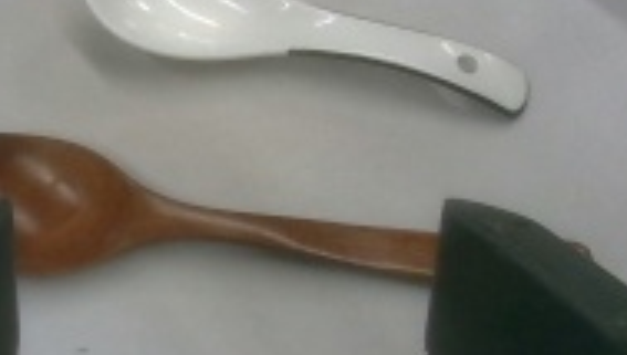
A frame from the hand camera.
In camera coordinates, the white soup spoon at x=253, y=11 has a depth of 22.1 centimeters.
The brown wooden spoon at x=121, y=204 is at a depth of 18.8 centimeters.
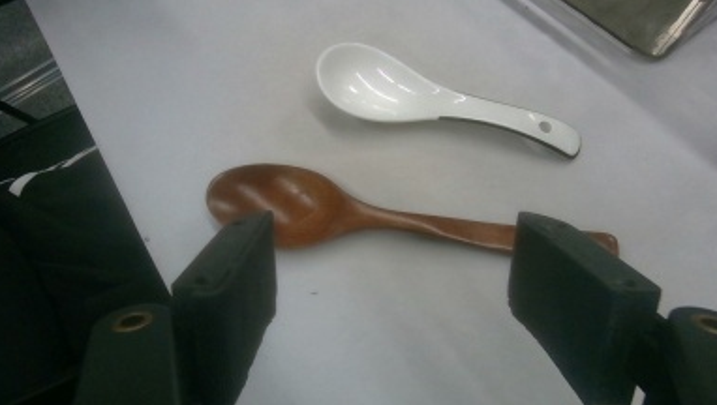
In camera coordinates, the white ceramic spoon at x=410, y=89 has a depth of 21.0 centimeters.
The point at x=224, y=212 is at a depth of 18.6 centimeters.
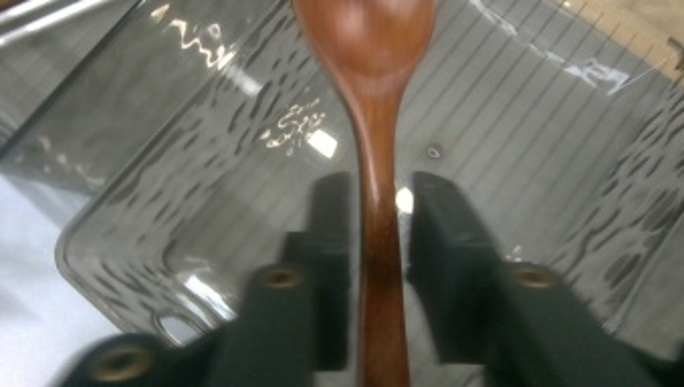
In camera coordinates, the point at x=676, y=172 has a depth of 16.1 centimeters.
The point at x=479, y=146 is at a depth of 22.1 centimeters.
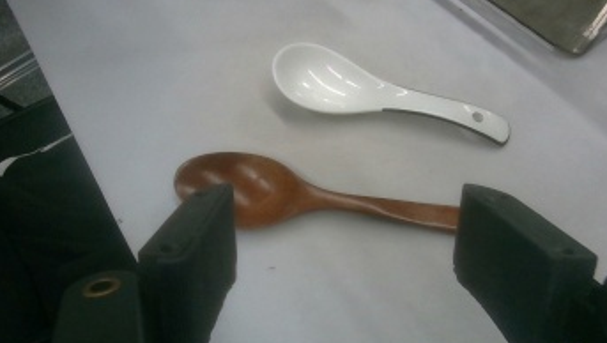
In camera coordinates, the white ceramic spoon at x=344, y=85 has a depth of 22.0 centimeters.
The brown wooden spoon at x=246, y=186 is at a depth of 19.4 centimeters.
